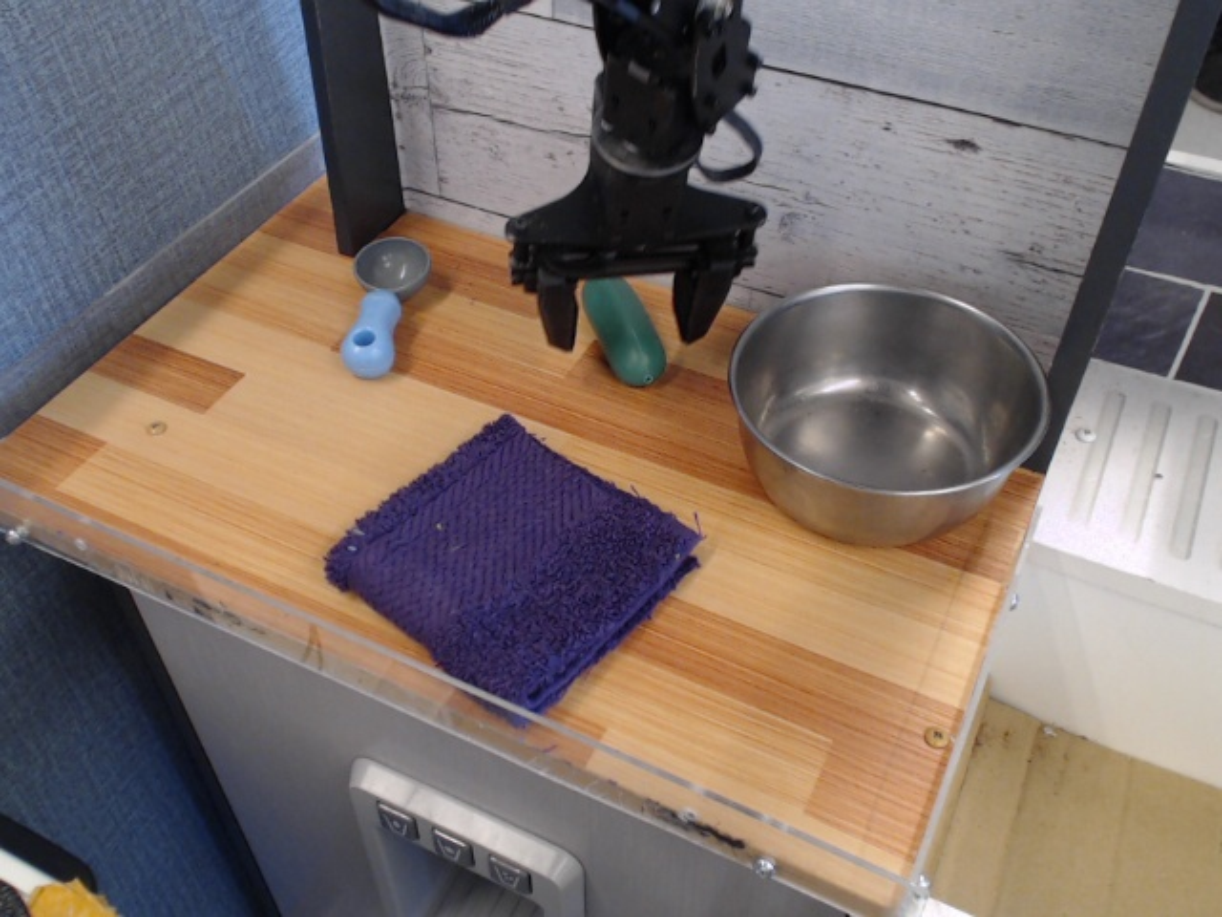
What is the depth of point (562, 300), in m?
0.465
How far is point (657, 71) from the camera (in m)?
0.380
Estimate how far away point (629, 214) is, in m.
0.433
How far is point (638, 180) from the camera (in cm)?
41.8
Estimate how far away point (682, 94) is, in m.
0.384
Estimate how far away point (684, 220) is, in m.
0.453
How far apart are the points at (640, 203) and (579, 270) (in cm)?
4.7
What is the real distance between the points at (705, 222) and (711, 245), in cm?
1.3
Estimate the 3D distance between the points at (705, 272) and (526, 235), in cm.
7.4
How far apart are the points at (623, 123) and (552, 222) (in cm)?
5.8
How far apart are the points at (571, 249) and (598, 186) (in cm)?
2.9
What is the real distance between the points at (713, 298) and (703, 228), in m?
0.036
